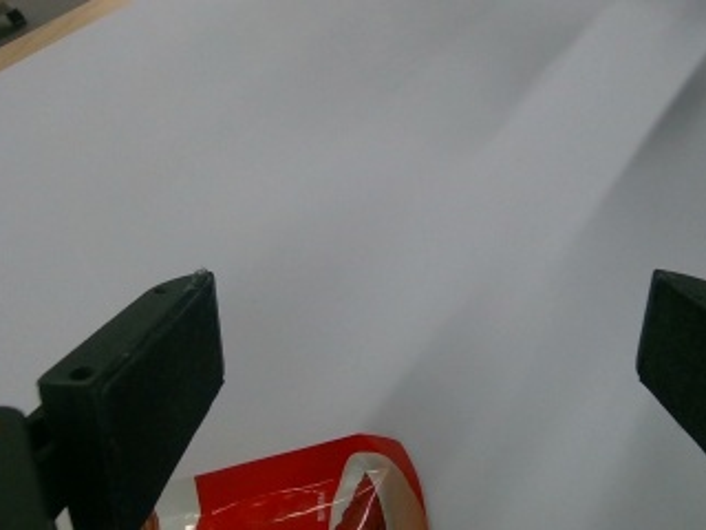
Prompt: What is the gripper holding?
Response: The gripper isn't holding anything.

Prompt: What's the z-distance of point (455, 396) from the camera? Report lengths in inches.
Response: 6.1 inches

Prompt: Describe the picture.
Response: Two dark gripper fingers are open over a pale surface, with a shiny red package partly in view at the bottom edge.

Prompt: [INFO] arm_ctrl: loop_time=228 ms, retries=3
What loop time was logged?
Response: The logged loop time was 228 ms.

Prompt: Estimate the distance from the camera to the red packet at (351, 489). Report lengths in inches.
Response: 5.2 inches

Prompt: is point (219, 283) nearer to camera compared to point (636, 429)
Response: no

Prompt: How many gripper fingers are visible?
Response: Two gripper fingers are visible.

